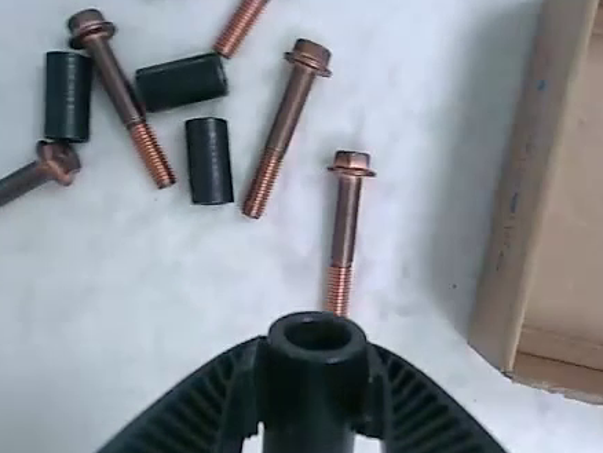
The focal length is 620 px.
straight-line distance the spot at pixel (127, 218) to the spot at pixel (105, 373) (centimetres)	6.8
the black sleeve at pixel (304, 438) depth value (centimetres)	12.2
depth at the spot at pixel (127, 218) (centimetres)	26.8
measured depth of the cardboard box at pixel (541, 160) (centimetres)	21.4
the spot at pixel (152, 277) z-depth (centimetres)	26.8
